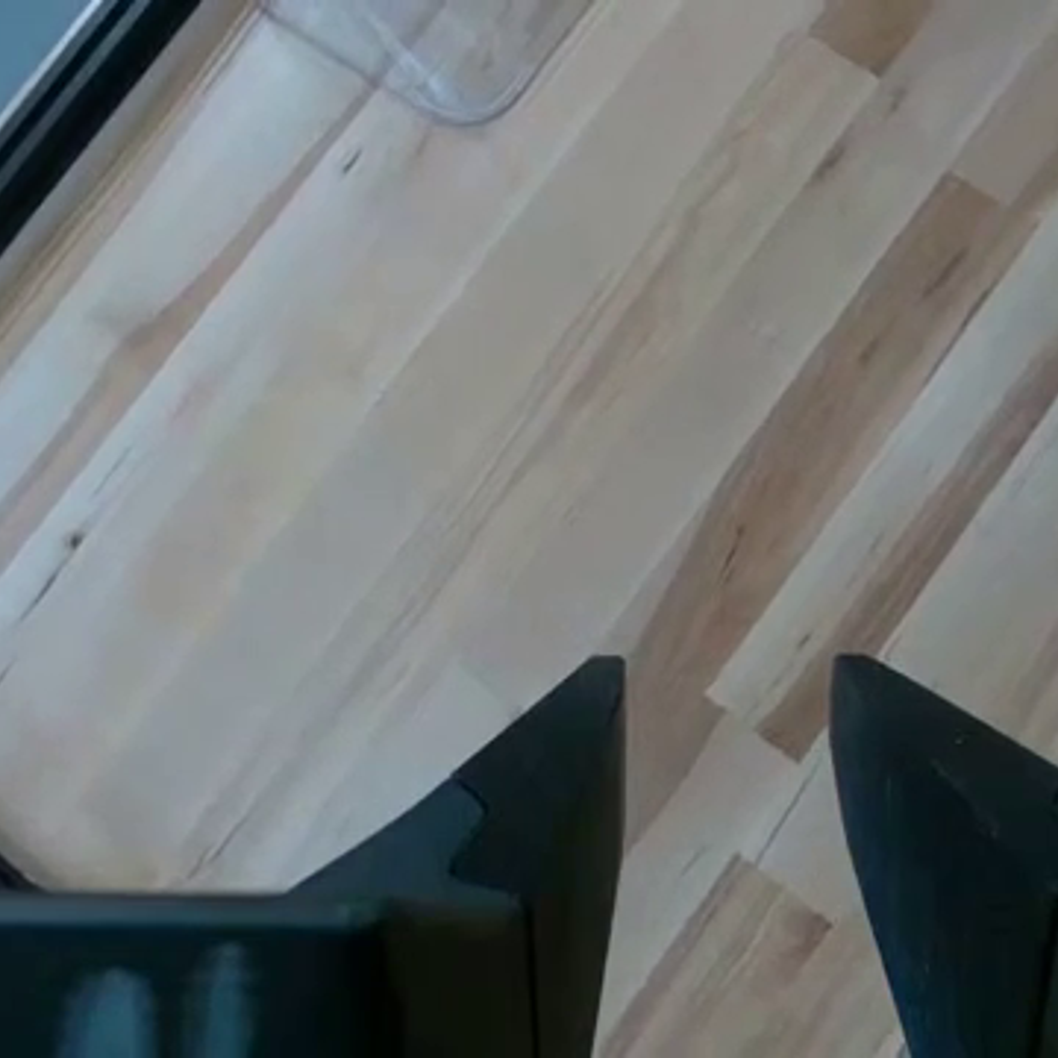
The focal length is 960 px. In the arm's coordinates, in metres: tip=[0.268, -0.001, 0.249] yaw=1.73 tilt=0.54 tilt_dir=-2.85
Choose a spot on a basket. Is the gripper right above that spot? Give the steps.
Basket: at (427, 45)
Spot straight below the gripper: (736, 709)
Gap right in the image ≈ -0.129 m
Gap up in the image ≈ 0.285 m
Image right, in the arm's axes = (cos(yaw), sin(yaw)) = (cos(1.73), sin(1.73)) = (-0.159, 0.987)
Image up, in the arm's axes = (-sin(yaw), cos(yaw)) = (-0.987, -0.159)
Move = gap right × image right + gap up × image up = -0.129 × (-0.159, 0.987) + 0.285 × (-0.987, -0.159) = (-0.261, -0.173) m
Goal = tip + move = (0.268, -0.001) + (-0.261, -0.173) = (0.007, -0.174) m
Length of the move = √((-0.261)² + (-0.173)²) = 0.313 m
Lined up (within 0.02 m)? 0.313 ≥ 0.02, so no
